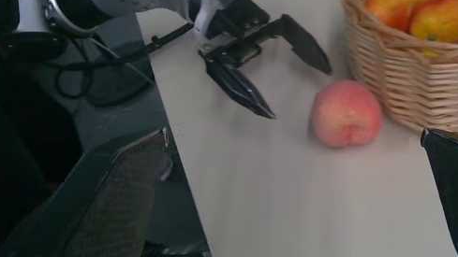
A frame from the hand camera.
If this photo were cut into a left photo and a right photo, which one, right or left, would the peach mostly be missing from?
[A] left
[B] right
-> [A]
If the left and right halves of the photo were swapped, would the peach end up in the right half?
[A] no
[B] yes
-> [A]
